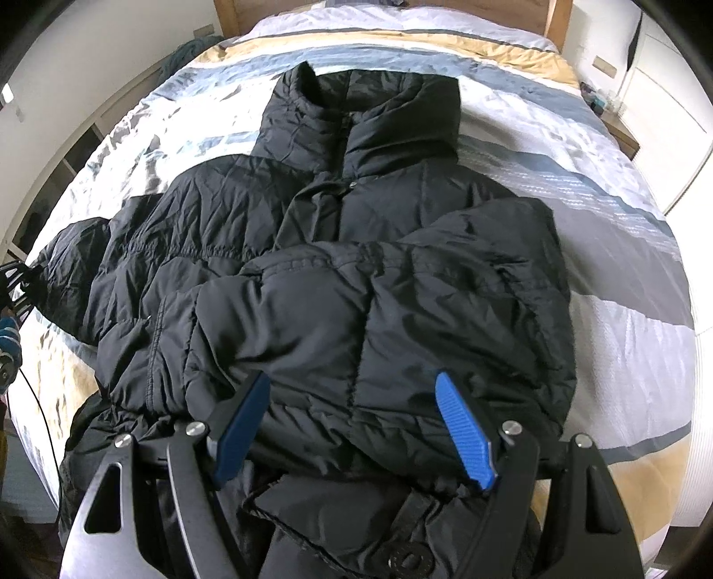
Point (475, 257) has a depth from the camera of 18.9 centimetres.
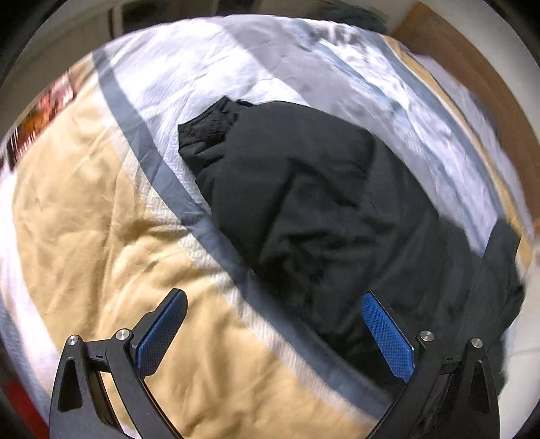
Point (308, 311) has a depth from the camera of 13.1 centimetres.
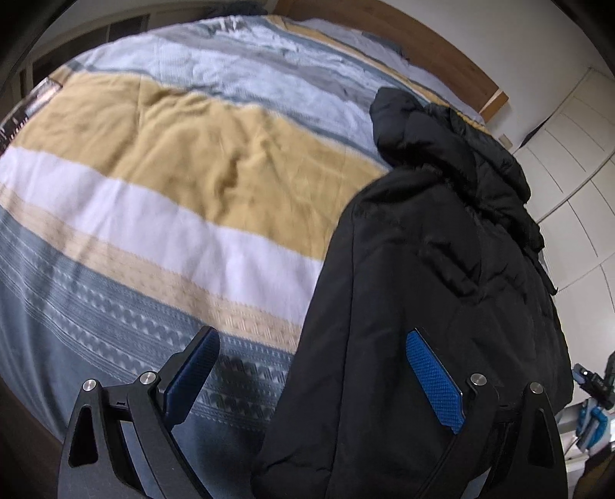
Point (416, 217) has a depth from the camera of 17.8 centimetres.
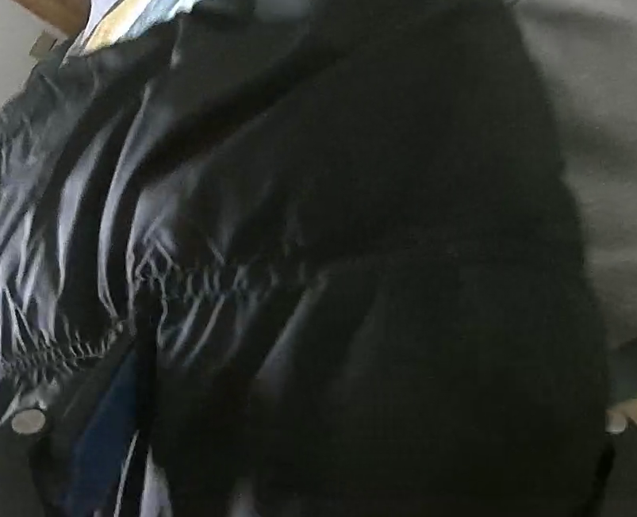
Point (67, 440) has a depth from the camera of 7.4 centimetres.
